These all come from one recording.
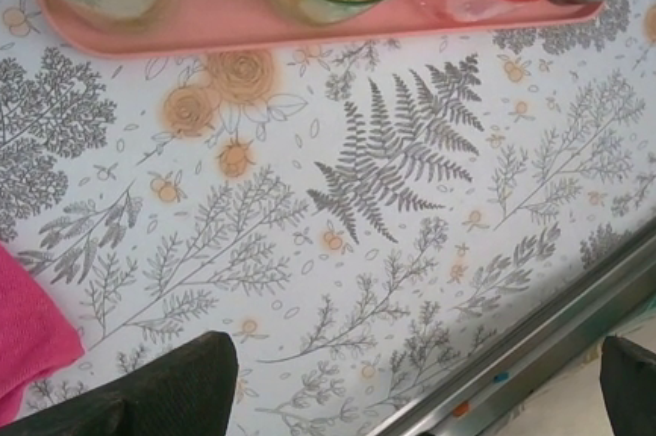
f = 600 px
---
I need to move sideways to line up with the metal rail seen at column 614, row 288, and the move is 17 cm to the right.
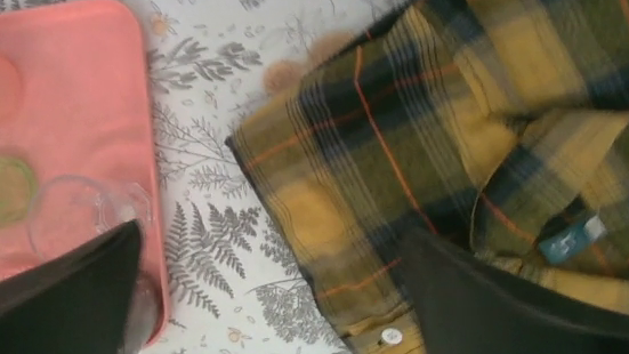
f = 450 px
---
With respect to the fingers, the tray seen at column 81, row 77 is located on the left.
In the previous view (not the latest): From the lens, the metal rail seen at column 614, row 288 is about 49 cm away.
